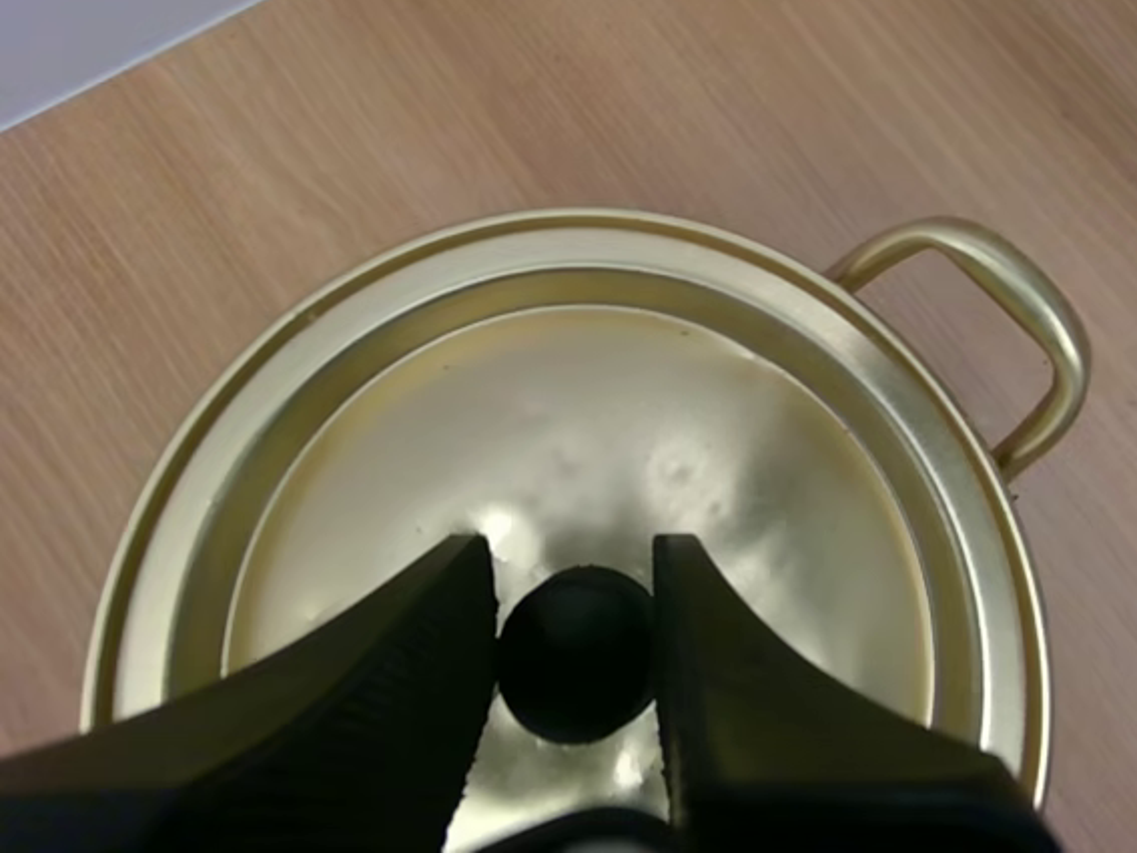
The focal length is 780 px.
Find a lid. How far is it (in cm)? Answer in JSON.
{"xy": [572, 386], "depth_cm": 16.0}
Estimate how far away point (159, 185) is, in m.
0.24
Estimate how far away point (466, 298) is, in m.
0.16
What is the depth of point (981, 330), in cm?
23.8
